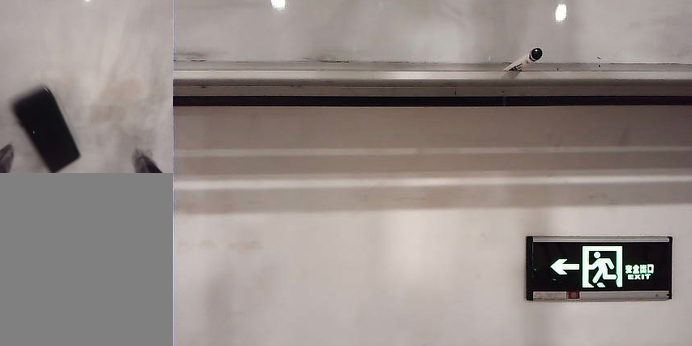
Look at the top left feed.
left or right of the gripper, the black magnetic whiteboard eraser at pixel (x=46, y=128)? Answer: Left.
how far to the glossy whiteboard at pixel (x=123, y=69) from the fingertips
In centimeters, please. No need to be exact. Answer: That's about 21 cm.
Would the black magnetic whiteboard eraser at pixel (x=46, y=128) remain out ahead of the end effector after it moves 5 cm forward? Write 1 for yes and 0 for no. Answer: 1
